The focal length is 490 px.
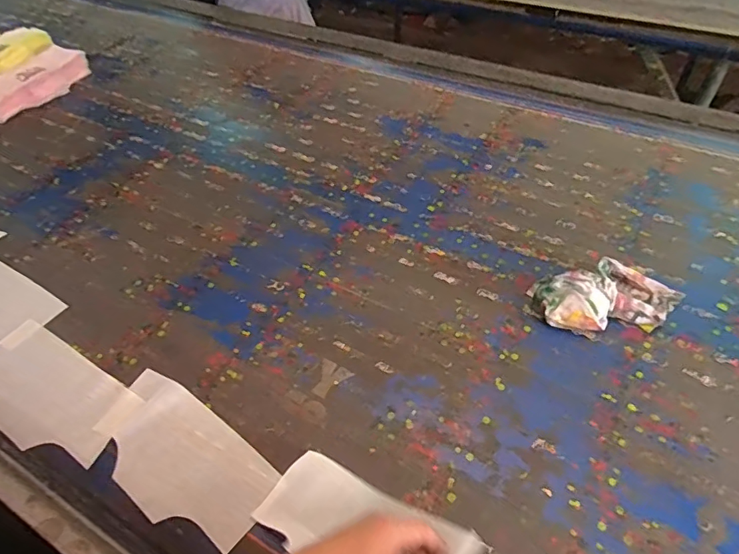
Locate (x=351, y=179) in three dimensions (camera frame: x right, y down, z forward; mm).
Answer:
(-37, -198, 991)

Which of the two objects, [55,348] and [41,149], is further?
[41,149]

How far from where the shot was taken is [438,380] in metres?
0.686

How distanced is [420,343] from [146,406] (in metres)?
0.396

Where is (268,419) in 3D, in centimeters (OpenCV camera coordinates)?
(-13.7, 19.2, 64.9)

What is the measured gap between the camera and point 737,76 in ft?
4.900

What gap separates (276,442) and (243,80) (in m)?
1.017

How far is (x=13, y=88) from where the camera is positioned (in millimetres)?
1158

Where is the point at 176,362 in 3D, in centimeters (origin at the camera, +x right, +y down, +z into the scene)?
(-28.2, 12.5, 70.7)

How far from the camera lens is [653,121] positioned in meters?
1.119

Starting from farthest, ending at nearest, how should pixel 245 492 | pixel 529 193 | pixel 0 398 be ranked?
pixel 529 193 > pixel 0 398 > pixel 245 492

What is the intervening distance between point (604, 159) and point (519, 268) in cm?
37.5

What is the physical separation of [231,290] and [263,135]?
0.469 m

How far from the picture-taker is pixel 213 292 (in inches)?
31.46

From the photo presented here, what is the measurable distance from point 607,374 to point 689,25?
4.409 feet

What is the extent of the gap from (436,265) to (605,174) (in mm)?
424

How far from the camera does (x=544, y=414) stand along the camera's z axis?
0.643 m

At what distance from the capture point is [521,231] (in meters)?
0.882

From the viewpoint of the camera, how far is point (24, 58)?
1248 millimetres

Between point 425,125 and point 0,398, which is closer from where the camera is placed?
point 0,398

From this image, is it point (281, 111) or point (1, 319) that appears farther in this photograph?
point (281, 111)

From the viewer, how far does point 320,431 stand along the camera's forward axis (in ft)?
2.098

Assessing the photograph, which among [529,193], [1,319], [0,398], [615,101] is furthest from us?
[615,101]
